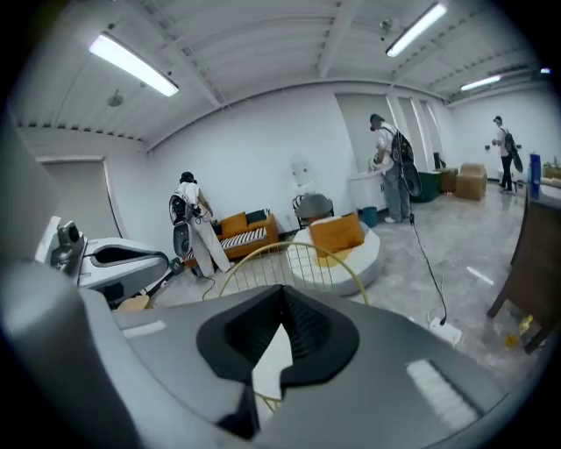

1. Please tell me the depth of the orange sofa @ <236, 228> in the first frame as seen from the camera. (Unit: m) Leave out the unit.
2.34
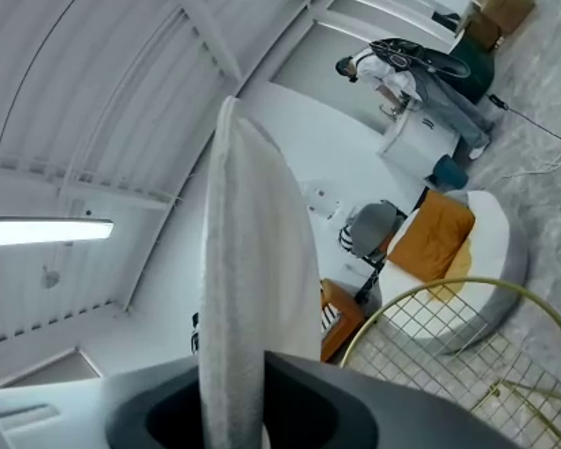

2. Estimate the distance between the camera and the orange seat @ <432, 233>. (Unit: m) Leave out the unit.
1.17
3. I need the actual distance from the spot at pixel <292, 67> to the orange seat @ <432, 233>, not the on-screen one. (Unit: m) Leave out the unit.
2.87
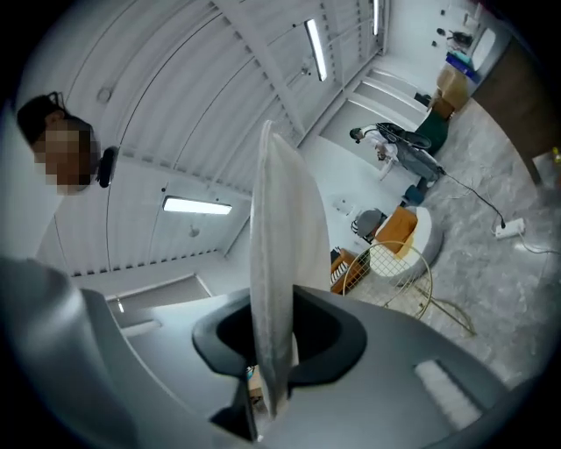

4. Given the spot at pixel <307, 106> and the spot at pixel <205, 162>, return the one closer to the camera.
spot at pixel <205, 162>
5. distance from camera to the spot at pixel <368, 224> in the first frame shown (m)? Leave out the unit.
1.95
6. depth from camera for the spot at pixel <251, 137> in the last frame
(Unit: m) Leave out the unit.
2.11
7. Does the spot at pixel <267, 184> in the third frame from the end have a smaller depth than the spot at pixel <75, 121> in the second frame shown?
Nope
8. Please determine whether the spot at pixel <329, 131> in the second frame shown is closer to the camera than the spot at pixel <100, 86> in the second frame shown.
Nope
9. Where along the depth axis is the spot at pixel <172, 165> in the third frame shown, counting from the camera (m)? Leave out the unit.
1.37
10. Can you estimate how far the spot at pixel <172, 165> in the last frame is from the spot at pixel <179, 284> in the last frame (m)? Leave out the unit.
2.54
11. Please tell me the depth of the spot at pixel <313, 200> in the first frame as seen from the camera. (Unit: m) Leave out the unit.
1.47
